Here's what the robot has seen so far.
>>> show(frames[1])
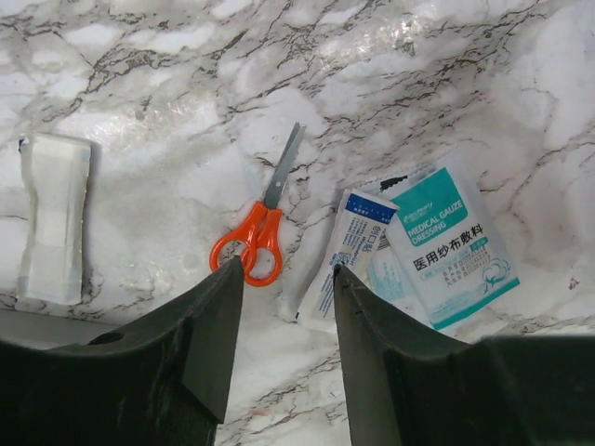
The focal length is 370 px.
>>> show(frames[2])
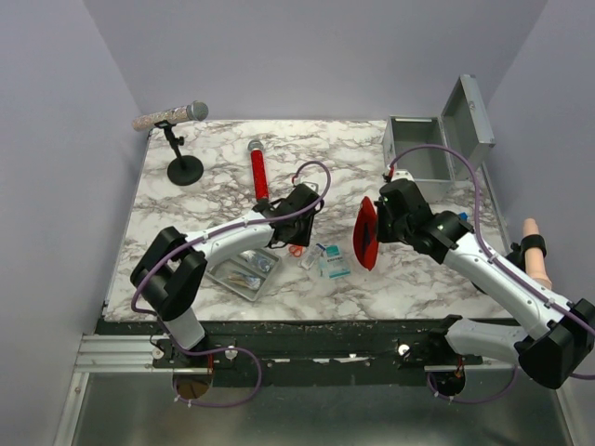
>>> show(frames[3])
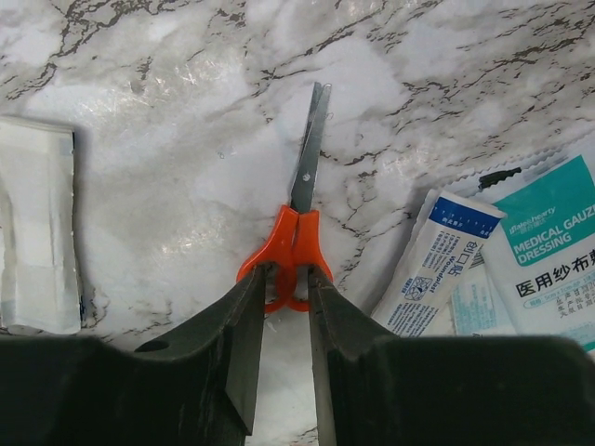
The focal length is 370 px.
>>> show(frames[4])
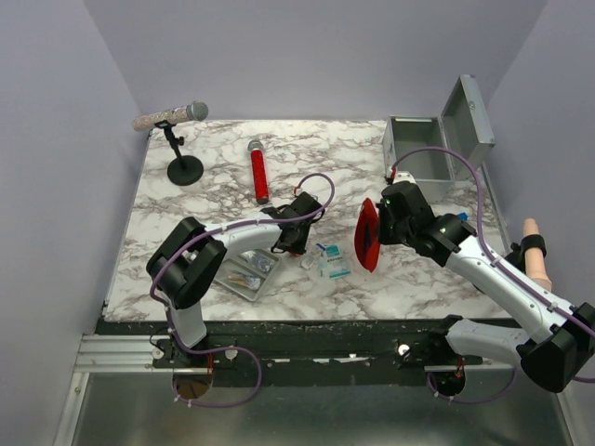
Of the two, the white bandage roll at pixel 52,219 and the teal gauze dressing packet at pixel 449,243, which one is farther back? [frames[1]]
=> The teal gauze dressing packet.
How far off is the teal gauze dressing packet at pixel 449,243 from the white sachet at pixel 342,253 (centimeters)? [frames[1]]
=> 6.4cm.
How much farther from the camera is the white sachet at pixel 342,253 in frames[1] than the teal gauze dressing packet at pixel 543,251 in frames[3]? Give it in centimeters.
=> 5.0cm.
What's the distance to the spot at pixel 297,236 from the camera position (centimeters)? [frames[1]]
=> 20.2cm.
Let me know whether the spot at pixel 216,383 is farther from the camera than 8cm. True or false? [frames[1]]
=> True.
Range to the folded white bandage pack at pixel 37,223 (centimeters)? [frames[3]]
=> 13.0cm.
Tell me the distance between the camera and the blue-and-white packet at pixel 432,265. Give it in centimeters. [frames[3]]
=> 13.7cm.
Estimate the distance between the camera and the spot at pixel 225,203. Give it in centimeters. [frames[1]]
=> 19.2cm.
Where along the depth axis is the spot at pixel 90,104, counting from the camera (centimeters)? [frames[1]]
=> 17.1cm.
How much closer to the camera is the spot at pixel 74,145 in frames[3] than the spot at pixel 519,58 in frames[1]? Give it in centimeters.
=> 5.9cm.
